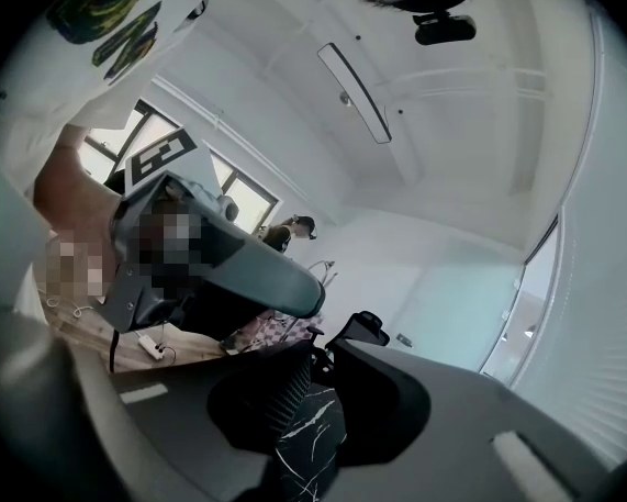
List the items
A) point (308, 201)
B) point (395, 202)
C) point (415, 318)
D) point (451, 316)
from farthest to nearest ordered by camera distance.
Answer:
point (308, 201), point (395, 202), point (415, 318), point (451, 316)

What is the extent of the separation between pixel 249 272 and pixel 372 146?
3.398 meters

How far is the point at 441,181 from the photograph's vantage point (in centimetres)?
227.8

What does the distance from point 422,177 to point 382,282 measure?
212.8 centimetres

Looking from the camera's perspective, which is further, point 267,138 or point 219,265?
point 267,138

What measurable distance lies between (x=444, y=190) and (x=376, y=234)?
1.382 meters

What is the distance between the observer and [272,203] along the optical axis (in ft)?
10.523

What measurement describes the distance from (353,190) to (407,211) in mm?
1515

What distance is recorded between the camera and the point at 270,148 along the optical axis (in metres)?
2.597

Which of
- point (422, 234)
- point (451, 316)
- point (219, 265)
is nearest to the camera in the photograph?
point (219, 265)

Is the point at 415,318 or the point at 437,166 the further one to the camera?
the point at 437,166

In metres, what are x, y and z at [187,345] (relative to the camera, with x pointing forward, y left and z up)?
(1.324, 1.303, -0.934)

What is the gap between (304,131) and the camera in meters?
2.763

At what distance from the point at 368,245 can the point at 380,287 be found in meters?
0.781

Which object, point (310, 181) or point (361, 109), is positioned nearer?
point (361, 109)

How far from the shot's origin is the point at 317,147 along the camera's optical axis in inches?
117.60

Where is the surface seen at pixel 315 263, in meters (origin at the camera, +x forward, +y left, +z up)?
(3.310, -0.042, -0.242)

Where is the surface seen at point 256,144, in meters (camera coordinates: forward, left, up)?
(2.469, 0.962, 1.773)

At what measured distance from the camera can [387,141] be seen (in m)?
1.772

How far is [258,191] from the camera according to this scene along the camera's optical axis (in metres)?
3.029

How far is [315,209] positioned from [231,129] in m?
2.127

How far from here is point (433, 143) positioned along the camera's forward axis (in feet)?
6.227

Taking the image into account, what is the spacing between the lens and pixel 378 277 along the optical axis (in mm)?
2316
